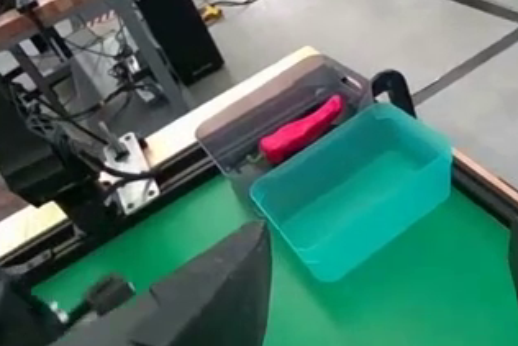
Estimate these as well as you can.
The red pepper at x=302, y=132 appears at a camera distance of 67.9cm.
For the teal basket at x=363, y=182, the width is 19.7cm.
Measured in 3D, the distance from the teal basket at x=363, y=182 to the red pepper at x=302, y=132 is 11.2cm.
